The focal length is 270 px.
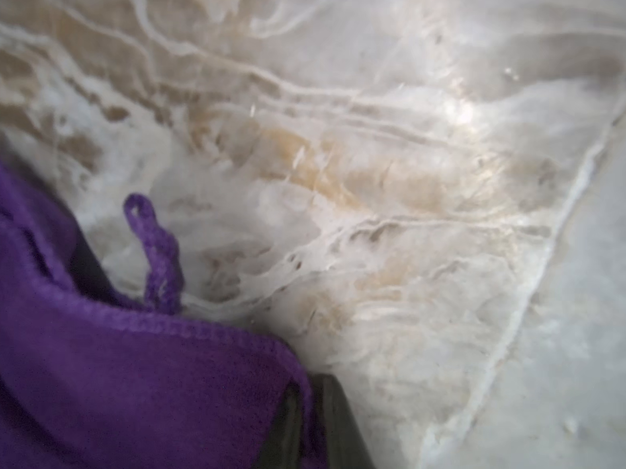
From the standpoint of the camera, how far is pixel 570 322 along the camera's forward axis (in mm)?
77

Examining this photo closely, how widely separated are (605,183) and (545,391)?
0.198 ft

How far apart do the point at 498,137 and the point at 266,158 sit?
0.07 m

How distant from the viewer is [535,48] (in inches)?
2.69

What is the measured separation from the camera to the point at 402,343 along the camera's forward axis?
8.6 cm

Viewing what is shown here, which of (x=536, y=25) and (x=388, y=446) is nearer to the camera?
(x=536, y=25)

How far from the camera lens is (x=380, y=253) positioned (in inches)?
3.26

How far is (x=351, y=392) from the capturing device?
9.2 cm

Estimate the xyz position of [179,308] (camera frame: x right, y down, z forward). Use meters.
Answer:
(-0.048, 0.025, 0.096)

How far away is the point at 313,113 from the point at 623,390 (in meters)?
0.12

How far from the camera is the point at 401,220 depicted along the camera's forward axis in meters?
0.08

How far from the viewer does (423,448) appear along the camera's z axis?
91mm

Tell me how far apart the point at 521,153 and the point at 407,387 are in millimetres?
75

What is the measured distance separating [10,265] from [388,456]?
0.457 ft

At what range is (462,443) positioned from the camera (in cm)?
8.9

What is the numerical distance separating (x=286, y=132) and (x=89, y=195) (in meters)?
0.07

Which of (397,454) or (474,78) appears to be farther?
(397,454)

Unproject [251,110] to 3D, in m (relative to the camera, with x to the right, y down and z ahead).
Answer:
(-0.019, -0.035, 0.082)

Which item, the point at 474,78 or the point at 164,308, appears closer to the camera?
the point at 474,78

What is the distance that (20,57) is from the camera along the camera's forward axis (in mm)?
91

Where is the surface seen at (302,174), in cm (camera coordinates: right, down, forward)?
(-0.3, -1.7, 8.3)
